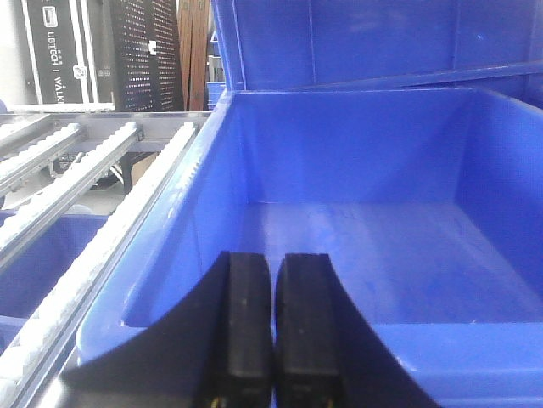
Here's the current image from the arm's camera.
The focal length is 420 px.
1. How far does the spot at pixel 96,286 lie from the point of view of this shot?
50.6 cm
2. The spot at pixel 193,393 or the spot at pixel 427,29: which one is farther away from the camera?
the spot at pixel 427,29
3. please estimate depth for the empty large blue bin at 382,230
54.6 cm
